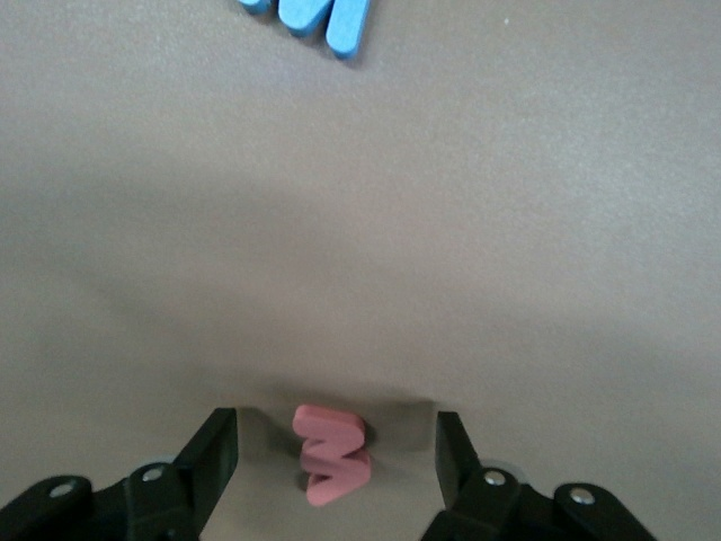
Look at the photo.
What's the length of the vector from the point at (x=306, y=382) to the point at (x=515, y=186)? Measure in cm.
Roughly 9.6 centimetres
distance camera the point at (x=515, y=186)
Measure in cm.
Roughly 13.9 centimetres
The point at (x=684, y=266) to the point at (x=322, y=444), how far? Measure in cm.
Roughly 13.5 centimetres
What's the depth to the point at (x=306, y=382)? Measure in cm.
Roughly 15.3 centimetres
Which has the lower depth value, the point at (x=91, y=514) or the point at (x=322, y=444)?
The point at (x=91, y=514)
